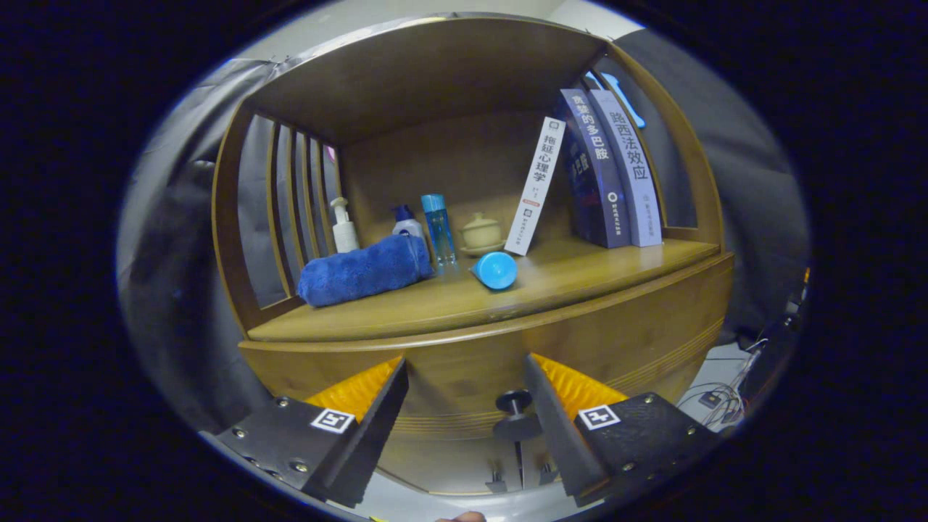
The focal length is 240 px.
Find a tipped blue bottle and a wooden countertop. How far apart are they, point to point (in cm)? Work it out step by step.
Tipped blue bottle: pixel (495, 270), depth: about 18.5 cm
Wooden countertop: pixel (580, 279), depth: about 17.5 cm
Offset in the image plane: about 6.8 cm
Depth offset = 18.5 - 17.5 = 1.0 cm
Total distance = sqrt(offset in the image plane^2 + depth offset^2) = sqrt(6.8^2 + 1.0^2) = 6.9 cm
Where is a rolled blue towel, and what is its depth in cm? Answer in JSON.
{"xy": [362, 270], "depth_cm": 24.8}
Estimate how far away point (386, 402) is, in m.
0.093
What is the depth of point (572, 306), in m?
0.149
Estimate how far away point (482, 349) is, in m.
0.138
